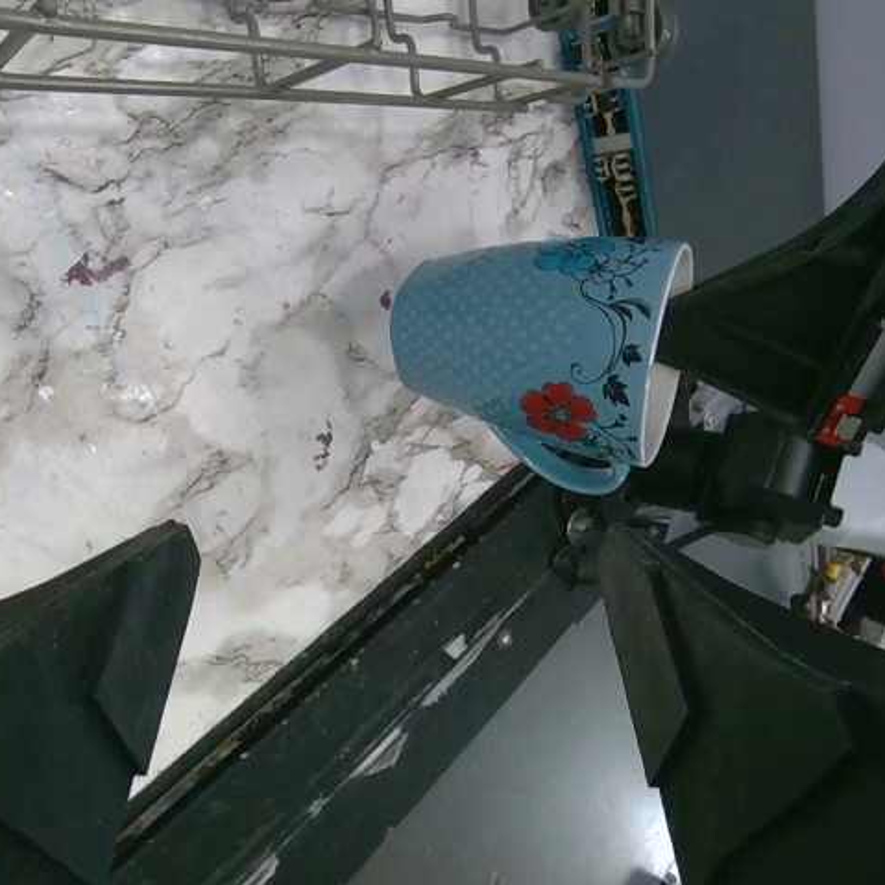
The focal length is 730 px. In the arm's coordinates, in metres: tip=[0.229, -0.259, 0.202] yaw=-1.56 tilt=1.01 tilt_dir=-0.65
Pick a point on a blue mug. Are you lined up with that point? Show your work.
Blue mug: pixel (527, 337)
Going straight down, the gripper lands at: (75, 450)
Error right in the picture ≈ 0.104 m
Error up in the picture ≈ 0.043 m
Picture right, in the arm's axes = (cos(yaw), sin(yaw)) = (cos(-1.56), sin(-1.56)) = (0.011, -1.000)
Picture up, in the arm's axes = (-sin(yaw), cos(yaw)) = (1.000, 0.011)
Move = error right × picture right + error up × picture up = 0.104 × (0.011, -1.000) + 0.043 × (1.000, 0.011) = (0.044, -0.104) m
Goal = tip + move = (0.229, -0.259) + (0.044, -0.104) = (0.273, -0.363) m
Distance to move = √(0.044² + (-0.104)²) = 0.113 m
Lined up (within 0.02 m)? 0.113 ≥ 0.02, so no
